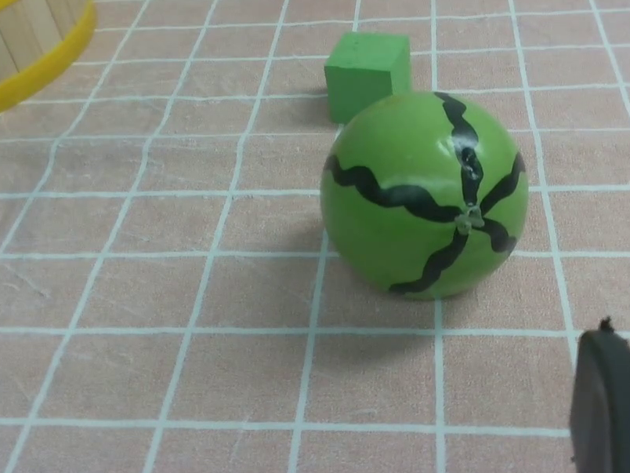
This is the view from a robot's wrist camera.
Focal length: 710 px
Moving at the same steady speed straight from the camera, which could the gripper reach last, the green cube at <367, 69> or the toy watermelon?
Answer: The green cube
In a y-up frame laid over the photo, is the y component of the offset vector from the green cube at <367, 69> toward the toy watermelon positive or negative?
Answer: Negative
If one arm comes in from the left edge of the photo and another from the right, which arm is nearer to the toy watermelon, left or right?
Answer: Right
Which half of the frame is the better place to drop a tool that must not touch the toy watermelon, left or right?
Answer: Left
